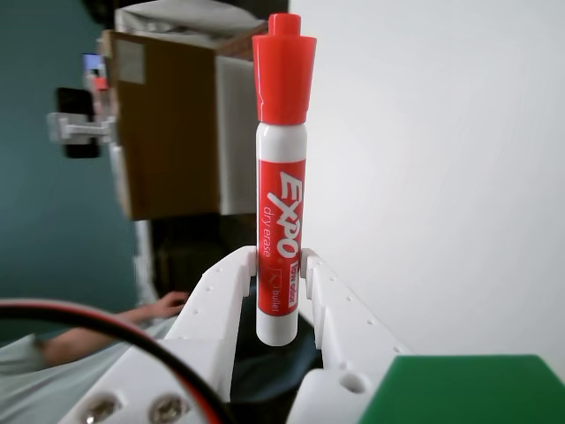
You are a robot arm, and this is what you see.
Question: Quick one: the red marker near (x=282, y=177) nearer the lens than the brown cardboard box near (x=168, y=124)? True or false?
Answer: True

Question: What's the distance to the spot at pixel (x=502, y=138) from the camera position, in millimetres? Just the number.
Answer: 226

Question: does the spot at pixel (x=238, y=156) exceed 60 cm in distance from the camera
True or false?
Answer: True

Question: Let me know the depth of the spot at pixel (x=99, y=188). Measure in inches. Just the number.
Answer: 88.4

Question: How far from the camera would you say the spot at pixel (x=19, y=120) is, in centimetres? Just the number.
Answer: 198.6

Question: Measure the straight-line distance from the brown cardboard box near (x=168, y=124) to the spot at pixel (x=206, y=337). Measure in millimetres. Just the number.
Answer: 727

